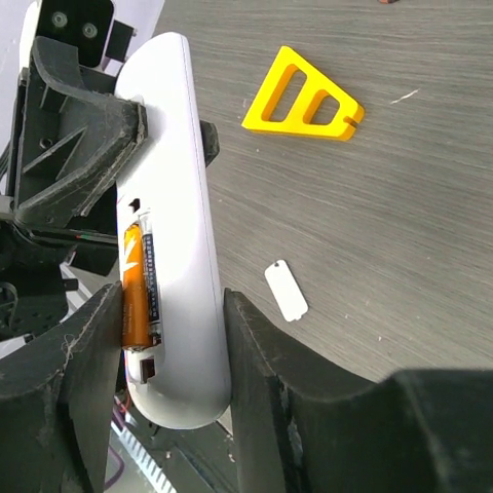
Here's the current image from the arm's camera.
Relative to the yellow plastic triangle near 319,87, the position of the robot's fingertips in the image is lower.
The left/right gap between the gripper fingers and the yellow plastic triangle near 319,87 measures 0.138m to the right.
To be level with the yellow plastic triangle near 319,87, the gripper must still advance 0.319m.
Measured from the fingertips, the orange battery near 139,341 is 0.021m away.
